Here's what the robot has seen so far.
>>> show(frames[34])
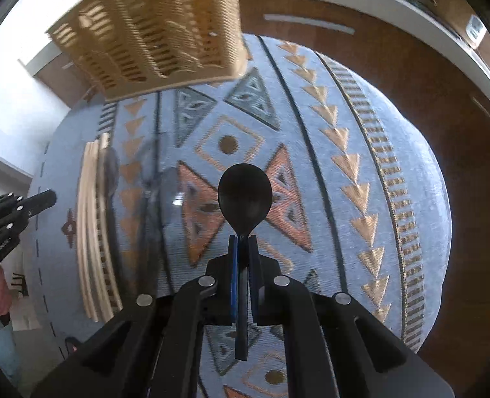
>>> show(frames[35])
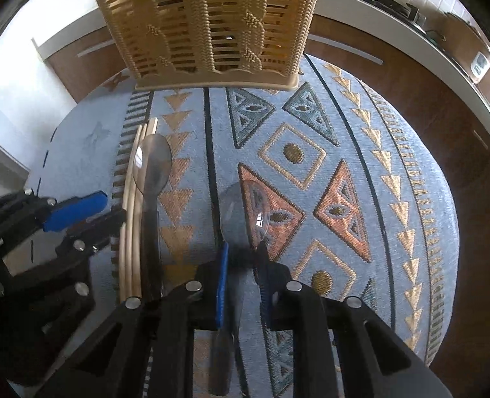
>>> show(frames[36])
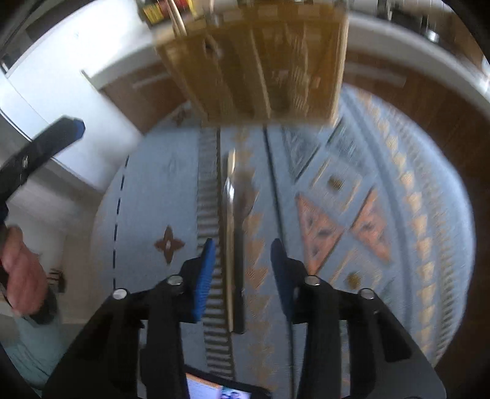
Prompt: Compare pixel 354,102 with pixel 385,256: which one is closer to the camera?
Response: Pixel 385,256

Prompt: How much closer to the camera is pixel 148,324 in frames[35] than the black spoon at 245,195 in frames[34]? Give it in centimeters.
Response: 6.4 centimeters

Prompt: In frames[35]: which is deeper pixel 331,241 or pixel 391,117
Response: Pixel 391,117

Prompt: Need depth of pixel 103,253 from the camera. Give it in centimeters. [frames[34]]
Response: 14.7 centimeters

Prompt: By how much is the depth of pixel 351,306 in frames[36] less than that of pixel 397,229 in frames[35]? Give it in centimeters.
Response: 7.1 centimeters

